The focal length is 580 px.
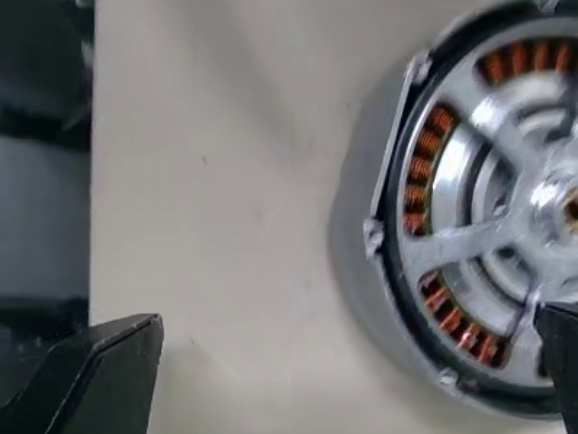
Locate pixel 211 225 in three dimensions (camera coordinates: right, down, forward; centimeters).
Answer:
(-1.8, 0.2, 13.5)

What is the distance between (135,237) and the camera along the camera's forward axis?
13.1 centimetres

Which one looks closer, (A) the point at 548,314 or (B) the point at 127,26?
(A) the point at 548,314

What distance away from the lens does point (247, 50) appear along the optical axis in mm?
136

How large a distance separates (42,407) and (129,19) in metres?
0.093

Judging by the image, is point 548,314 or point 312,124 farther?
point 312,124

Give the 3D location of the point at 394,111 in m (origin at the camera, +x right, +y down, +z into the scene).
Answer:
(0.026, -0.026, 0.143)

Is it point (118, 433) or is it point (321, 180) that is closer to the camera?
point (118, 433)

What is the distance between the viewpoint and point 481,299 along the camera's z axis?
0.415ft

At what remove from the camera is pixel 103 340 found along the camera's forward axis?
81 millimetres

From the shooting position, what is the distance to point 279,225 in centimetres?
13.7

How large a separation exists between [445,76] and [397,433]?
0.287ft

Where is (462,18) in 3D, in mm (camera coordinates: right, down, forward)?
(38, -43, 127)

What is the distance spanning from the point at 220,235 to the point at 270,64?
42 millimetres

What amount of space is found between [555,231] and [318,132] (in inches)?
2.33

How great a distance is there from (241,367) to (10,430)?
0.077 m

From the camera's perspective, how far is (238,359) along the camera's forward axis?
0.441 feet

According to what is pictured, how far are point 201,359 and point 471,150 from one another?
0.079m

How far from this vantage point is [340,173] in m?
0.143

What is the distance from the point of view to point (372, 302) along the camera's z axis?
142 mm

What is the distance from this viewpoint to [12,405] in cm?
6.7
